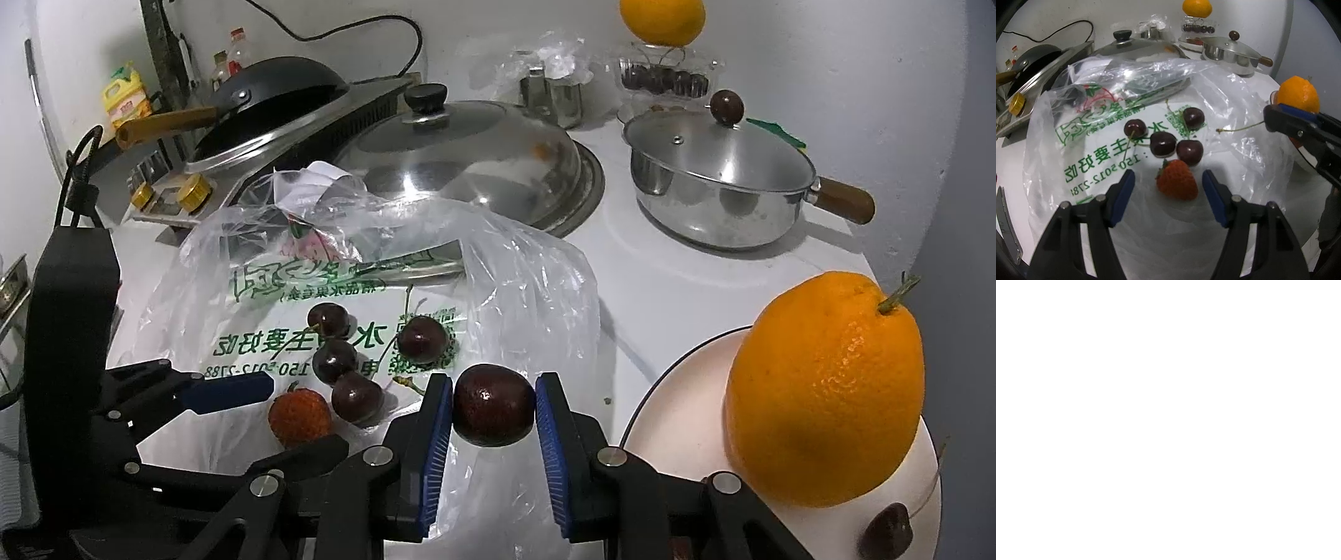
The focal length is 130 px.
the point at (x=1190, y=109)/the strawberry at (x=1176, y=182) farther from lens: The point at (x=1190, y=109).
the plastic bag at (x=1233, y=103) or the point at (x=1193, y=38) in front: The plastic bag at (x=1233, y=103).
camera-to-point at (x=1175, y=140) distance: 0.138 m.
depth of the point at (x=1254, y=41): 0.425 m.
